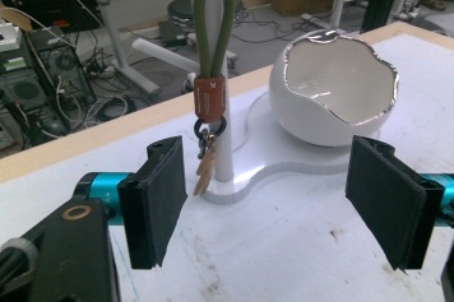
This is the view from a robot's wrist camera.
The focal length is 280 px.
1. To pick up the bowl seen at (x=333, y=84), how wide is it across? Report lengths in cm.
12.4 cm
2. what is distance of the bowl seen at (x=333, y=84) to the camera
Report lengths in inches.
13.7 in
